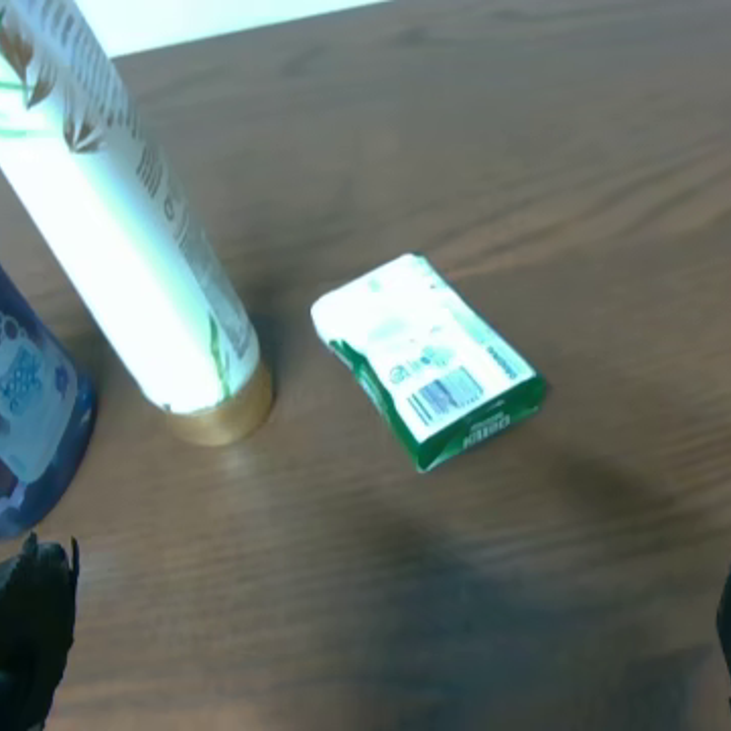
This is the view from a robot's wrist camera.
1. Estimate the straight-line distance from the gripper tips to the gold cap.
approximately 17.8 cm
